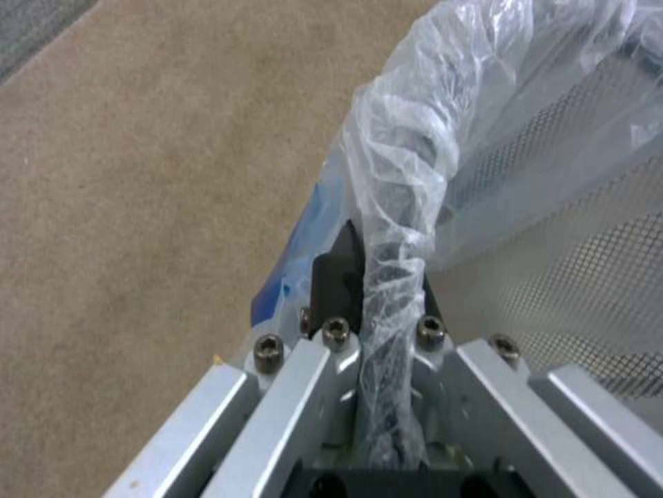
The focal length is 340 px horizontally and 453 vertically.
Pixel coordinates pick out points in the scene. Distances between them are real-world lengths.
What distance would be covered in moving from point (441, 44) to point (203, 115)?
0.494 metres

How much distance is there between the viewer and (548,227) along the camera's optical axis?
0.194m

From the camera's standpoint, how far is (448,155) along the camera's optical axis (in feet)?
0.365

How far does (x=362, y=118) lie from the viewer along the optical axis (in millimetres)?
118

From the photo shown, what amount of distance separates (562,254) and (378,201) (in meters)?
0.142

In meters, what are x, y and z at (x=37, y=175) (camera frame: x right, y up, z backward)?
(-0.399, 0.080, -0.455)

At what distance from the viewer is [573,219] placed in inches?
7.31

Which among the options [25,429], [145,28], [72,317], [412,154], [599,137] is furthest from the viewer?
[145,28]

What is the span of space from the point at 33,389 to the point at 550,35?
52.0 cm

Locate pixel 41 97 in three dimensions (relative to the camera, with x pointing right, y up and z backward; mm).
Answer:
(-424, 171, -491)

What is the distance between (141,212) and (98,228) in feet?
0.178

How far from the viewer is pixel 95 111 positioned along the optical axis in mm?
501

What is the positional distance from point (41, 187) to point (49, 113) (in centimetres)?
9.4

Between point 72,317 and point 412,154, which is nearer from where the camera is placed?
point 412,154

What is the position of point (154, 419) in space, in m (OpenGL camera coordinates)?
(-0.210, -0.145, -0.398)

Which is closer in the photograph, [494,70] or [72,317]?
[494,70]

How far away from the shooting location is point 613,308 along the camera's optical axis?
0.185 m

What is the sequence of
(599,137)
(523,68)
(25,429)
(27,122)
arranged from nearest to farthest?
(523,68), (599,137), (25,429), (27,122)

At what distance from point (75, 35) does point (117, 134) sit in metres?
0.163

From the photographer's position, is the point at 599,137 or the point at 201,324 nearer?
the point at 599,137

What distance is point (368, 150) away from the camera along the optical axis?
115 millimetres

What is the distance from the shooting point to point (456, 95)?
0.115 meters

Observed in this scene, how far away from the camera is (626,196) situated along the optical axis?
0.168 meters
